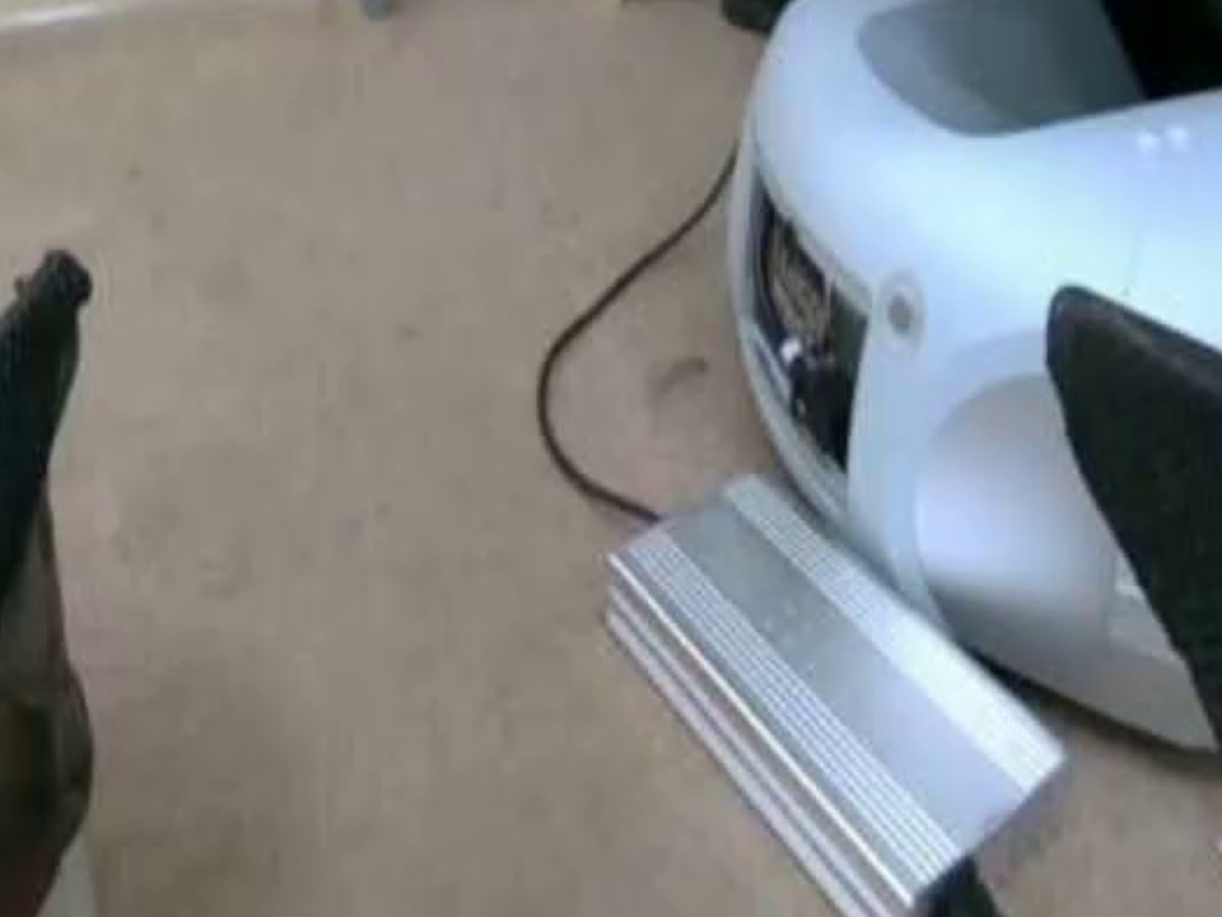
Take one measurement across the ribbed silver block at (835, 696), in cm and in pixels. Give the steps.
Physical size ≈ 13.3 cm
Edges: (735, 782), (925, 620)
Size in pixels = √((925 − 735)² + (782 − 620)²) = 250 px
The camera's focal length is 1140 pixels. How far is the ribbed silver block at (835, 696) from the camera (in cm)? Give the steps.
Distance from the camera = focal length × physical size / size in pixels = 1140 × 13.3 / 250 = 60.6 cm
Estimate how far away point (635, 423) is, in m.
0.885
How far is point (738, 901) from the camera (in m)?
0.585
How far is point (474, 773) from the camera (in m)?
0.653
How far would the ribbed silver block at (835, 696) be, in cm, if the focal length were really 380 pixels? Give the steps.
Distance from the camera = focal length × physical size / size in pixels = 380 × 13.3 / 250 = 20.2 cm
